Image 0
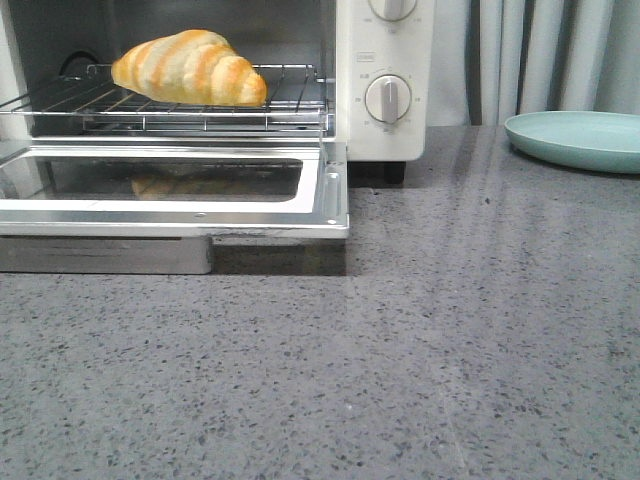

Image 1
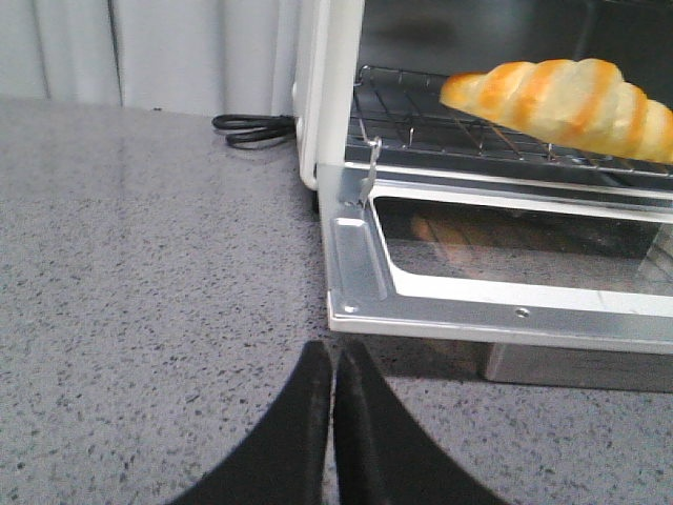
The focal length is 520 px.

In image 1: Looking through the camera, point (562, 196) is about 14.0 inches away.
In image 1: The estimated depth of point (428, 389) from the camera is 8.8 inches.
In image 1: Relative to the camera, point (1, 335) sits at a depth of 8.9 inches.
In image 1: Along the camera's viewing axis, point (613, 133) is 12.1 inches out.
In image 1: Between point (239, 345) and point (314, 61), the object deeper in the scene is point (314, 61).
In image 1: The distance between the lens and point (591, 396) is 9.1 inches.
